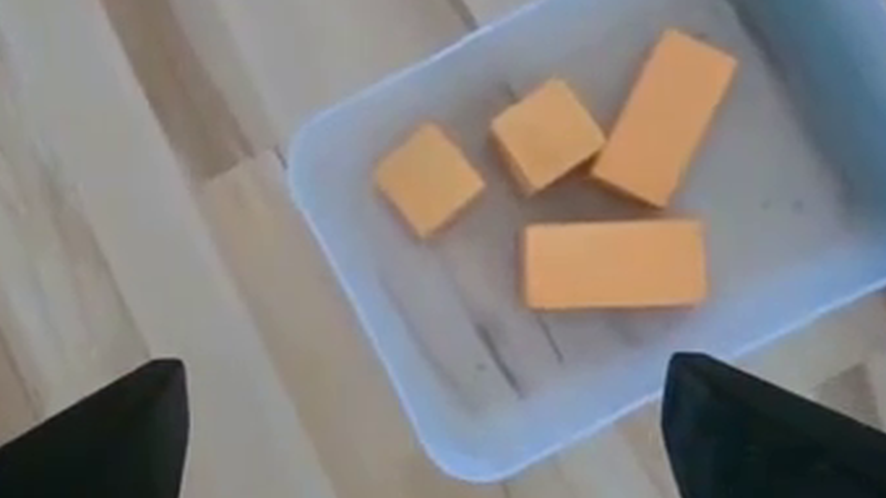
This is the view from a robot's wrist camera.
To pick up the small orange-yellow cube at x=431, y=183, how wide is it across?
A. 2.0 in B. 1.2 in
B. 1.2 in
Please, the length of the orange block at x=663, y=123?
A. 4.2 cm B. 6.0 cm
B. 6.0 cm
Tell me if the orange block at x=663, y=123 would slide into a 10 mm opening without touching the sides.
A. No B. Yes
A. No
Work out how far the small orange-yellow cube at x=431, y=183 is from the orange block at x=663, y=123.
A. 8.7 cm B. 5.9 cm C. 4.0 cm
A. 8.7 cm
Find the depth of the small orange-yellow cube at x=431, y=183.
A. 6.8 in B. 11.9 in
B. 11.9 in
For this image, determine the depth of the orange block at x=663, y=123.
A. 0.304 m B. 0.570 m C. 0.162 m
A. 0.304 m
